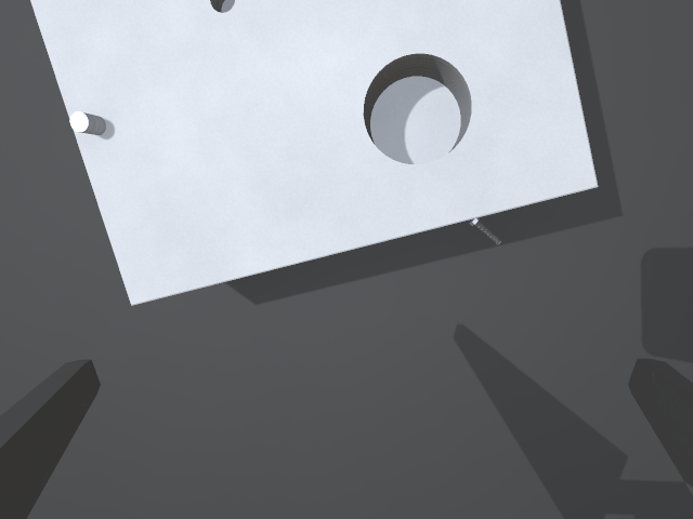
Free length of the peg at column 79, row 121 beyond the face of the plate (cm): 1 cm
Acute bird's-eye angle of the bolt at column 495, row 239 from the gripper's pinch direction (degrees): 41 degrees
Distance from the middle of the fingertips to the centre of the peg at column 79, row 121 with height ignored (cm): 13 cm
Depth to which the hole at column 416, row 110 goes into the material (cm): 3 cm
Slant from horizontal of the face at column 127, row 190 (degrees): 0 degrees
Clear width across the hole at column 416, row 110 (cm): 4 cm
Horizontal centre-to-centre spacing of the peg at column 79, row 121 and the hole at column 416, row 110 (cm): 12 cm
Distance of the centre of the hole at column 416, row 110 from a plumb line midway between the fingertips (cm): 6 cm
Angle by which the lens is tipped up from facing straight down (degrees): 11 degrees
